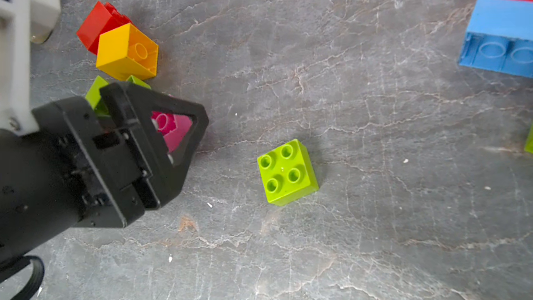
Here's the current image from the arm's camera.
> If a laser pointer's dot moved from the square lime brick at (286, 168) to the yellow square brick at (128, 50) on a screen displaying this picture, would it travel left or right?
left
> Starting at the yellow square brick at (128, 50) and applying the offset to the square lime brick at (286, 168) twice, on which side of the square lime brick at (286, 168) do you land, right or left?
right
